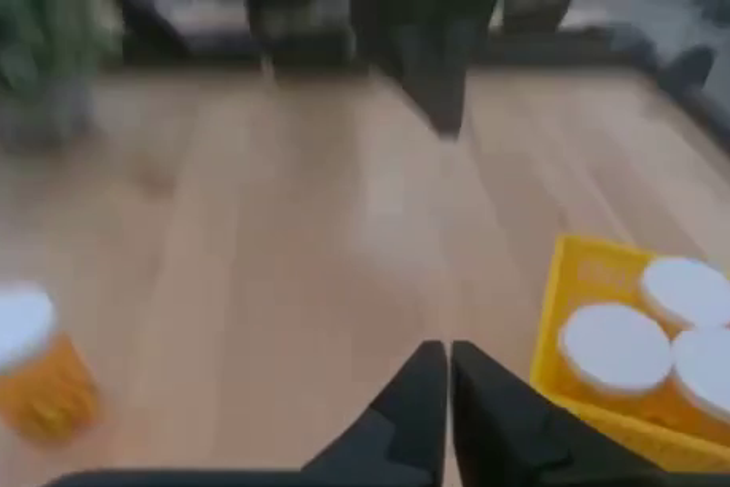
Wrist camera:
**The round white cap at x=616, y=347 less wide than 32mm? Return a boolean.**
false

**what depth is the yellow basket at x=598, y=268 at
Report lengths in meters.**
Its depth is about 0.289m.

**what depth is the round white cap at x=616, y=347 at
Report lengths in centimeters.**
It's 21.8cm away.

